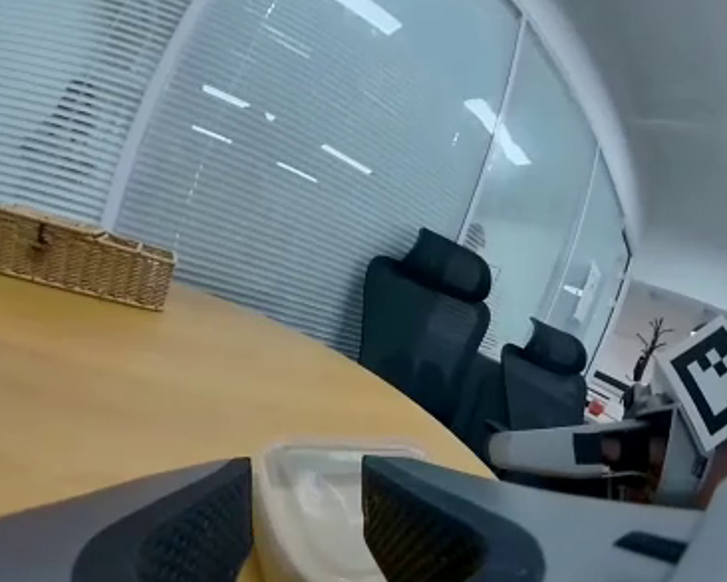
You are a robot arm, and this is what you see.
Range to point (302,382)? 42.2 cm
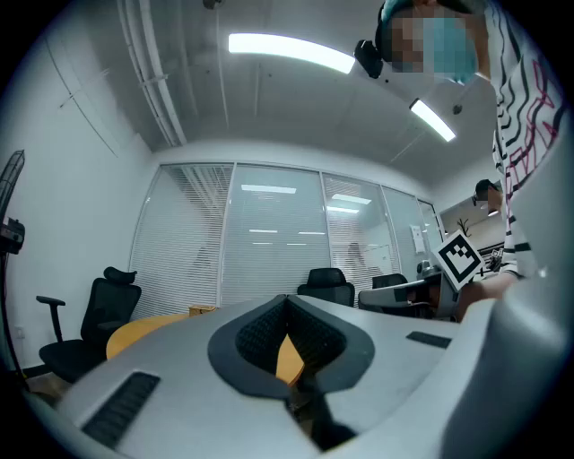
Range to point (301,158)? 179.6 cm
